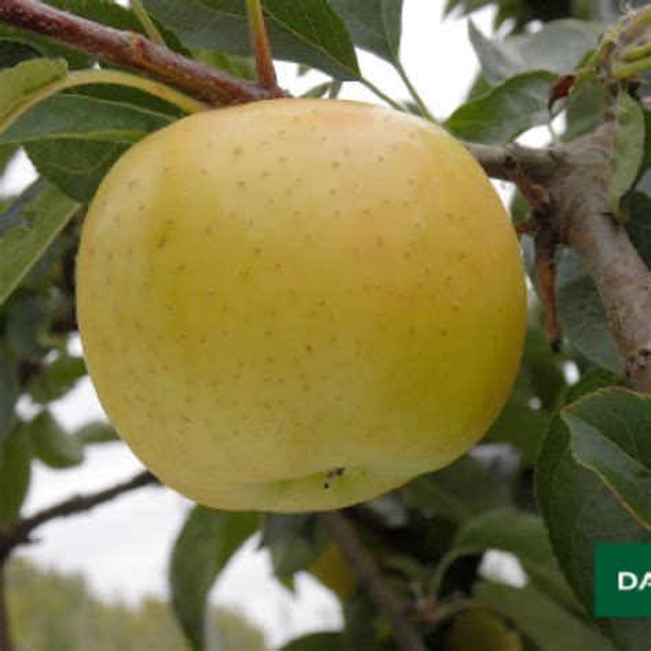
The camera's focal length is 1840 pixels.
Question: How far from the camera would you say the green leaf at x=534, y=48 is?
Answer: Roughly 49.8 cm.

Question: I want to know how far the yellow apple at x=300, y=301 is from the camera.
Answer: Roughly 31.2 cm.

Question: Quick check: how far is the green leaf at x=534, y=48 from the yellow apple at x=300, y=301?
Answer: Roughly 20.8 cm.

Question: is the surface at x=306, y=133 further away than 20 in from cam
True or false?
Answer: False.

